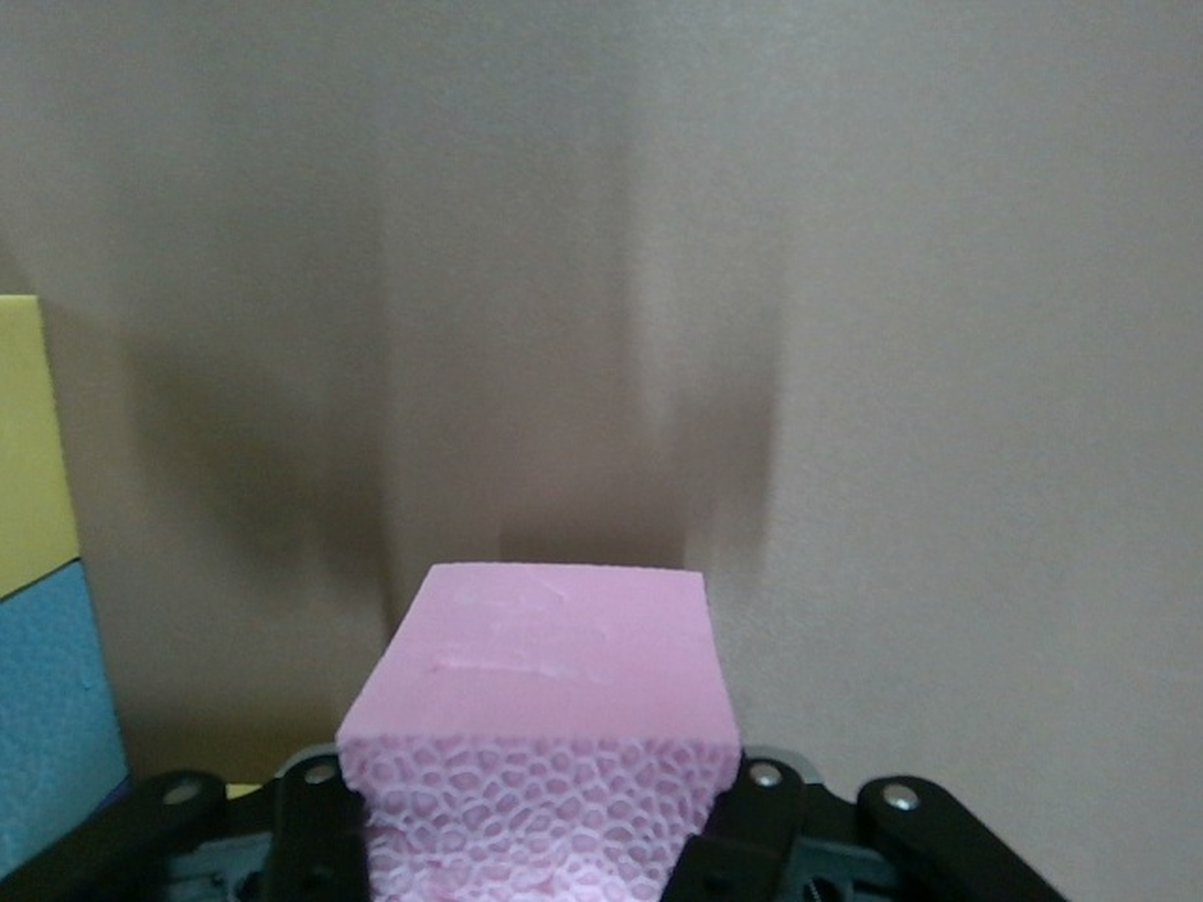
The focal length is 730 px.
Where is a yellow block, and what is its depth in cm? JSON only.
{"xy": [40, 544], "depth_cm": 15.8}
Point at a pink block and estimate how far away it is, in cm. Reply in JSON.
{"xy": [540, 741], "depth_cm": 10.3}
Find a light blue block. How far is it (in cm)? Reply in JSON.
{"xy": [61, 743], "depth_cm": 16.4}
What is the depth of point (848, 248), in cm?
15.5
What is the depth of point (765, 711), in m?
0.182
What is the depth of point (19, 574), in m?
0.153
